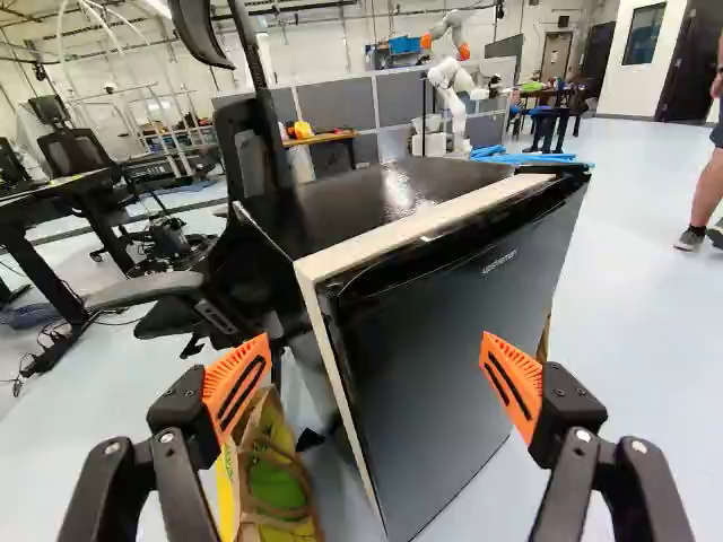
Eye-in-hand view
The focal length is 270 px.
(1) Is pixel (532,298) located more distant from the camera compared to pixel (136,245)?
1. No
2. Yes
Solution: 1
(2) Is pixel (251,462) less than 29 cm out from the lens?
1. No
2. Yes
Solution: 1
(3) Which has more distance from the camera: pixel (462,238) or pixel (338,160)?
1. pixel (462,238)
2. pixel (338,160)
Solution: 2
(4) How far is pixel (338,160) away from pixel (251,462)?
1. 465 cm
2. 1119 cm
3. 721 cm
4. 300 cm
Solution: 4
